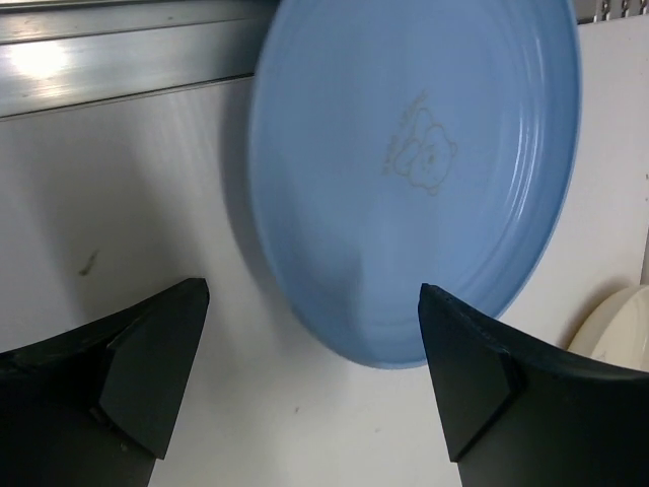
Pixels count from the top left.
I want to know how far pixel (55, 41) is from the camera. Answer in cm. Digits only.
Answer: 11.5
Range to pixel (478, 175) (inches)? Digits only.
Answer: 8.5
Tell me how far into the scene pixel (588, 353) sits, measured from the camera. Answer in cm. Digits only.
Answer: 33.5
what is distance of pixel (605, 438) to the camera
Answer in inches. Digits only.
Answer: 2.1
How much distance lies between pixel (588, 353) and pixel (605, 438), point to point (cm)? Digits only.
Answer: 34.3
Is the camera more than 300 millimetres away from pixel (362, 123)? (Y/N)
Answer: N
